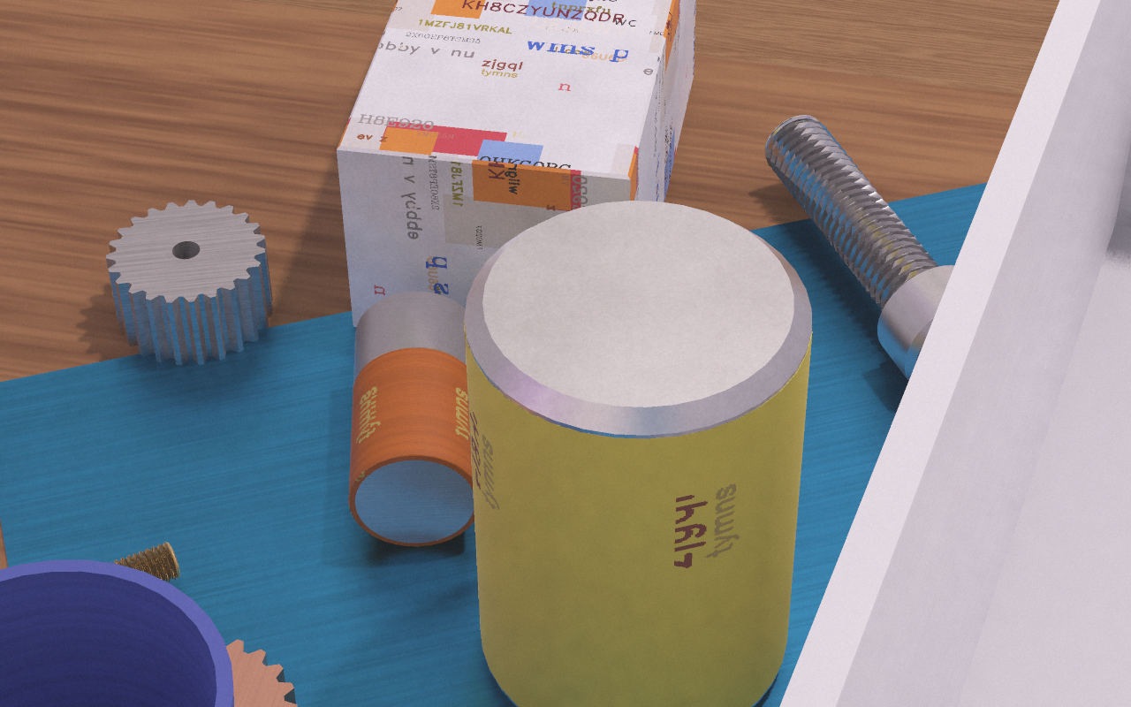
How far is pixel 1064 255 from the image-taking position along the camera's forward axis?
542 mm

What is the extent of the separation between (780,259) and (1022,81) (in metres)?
1.497

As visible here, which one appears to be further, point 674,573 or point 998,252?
point 674,573

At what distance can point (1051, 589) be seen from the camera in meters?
0.584

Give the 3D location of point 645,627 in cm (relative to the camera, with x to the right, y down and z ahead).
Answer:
(1.7, 6.0, 51.8)

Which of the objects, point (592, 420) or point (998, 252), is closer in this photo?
point (998, 252)

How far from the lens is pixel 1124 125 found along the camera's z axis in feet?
2.054

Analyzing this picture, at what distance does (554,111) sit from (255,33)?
17.4 cm

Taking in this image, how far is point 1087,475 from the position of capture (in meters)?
0.612

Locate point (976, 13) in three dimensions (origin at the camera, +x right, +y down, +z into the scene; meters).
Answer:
(0.352, -0.291, 2.032)

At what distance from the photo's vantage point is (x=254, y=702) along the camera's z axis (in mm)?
545

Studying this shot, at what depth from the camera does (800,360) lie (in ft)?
1.621

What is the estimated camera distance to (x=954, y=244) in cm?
68.5

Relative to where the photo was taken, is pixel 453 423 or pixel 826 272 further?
pixel 826 272

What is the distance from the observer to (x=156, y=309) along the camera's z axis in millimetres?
640

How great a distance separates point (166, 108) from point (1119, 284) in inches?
11.57

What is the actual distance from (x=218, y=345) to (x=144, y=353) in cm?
2.2

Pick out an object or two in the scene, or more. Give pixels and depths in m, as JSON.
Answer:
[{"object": "box", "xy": [504, 130], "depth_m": 0.623}, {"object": "bolt", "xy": [861, 233], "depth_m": 0.654}]
